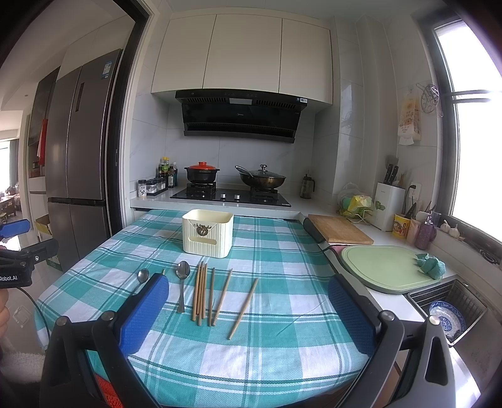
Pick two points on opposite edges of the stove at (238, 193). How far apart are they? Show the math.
Actual span: about 71.9 cm
Endpoints: (183, 189), (283, 197)
Span in the image = sqrt((283 - 183)^2 + (197 - 189)^2) = 100 px
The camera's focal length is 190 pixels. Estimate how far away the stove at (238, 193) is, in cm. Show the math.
Depth = focal length * actual span / span in the image = 190 * 71.9 / 100 = 136.6 cm
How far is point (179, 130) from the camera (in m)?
1.448
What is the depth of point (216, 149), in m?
1.511
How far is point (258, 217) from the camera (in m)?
1.068
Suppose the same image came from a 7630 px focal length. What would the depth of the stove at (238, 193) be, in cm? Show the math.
Depth = focal length * actual span / span in the image = 7630 * 71.9 / 100 = 5486.0 cm
